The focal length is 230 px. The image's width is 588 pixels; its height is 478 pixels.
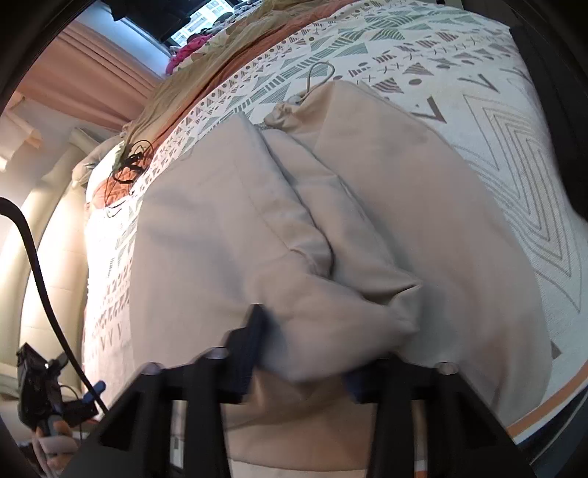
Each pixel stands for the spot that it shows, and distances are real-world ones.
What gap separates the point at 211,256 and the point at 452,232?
17.3cm

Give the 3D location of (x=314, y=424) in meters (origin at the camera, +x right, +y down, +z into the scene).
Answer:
(0.011, 0.103, 0.108)

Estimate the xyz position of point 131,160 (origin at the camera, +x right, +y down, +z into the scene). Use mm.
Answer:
(-698, -392, 697)

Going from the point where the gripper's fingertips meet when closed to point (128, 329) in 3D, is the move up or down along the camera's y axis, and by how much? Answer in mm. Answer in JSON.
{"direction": "down", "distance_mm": 93}

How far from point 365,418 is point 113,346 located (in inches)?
19.03

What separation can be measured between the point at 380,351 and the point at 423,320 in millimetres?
37

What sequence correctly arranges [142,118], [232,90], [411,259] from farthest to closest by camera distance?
[142,118] → [232,90] → [411,259]

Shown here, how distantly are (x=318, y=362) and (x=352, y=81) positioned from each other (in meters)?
0.298

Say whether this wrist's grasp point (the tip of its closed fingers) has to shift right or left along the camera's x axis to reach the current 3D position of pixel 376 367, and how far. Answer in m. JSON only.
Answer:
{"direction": "right", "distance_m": 0.030}

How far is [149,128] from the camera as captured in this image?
861 mm

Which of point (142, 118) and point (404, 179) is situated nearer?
point (404, 179)

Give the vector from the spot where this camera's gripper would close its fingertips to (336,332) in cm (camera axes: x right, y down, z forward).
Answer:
(1.6, -0.3, -3.7)

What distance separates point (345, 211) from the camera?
0.437ft

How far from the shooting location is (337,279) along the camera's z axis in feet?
0.390

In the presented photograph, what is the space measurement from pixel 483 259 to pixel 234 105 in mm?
510

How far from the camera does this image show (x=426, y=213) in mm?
115

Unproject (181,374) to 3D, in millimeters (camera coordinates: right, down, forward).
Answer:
(-45, 47, 70)

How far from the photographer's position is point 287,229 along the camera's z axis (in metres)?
0.140

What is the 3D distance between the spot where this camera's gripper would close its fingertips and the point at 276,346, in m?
0.032

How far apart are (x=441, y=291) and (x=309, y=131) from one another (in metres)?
0.169

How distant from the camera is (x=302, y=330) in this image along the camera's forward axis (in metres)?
0.101

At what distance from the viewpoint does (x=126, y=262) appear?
1.416ft

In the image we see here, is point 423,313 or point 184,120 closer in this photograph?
point 423,313

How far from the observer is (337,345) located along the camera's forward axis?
0.088 metres

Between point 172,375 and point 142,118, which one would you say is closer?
point 172,375

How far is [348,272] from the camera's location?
11.8 cm

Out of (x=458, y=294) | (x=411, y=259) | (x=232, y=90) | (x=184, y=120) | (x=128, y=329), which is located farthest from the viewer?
(x=184, y=120)
